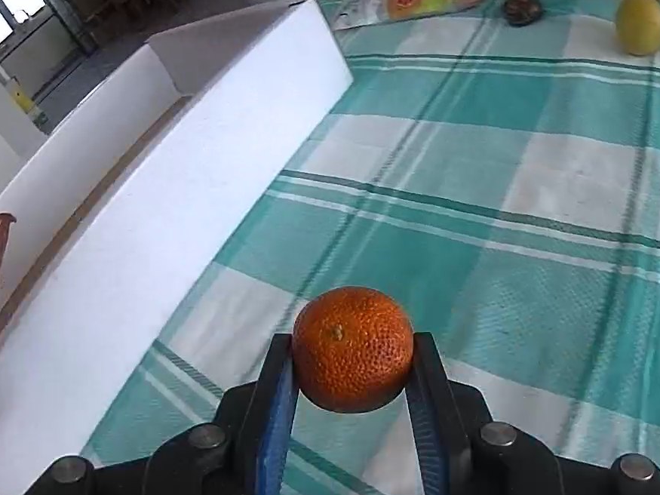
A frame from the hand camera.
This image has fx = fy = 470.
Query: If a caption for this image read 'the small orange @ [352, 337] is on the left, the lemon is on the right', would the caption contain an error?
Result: no
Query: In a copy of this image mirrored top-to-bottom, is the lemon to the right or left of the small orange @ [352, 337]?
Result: right
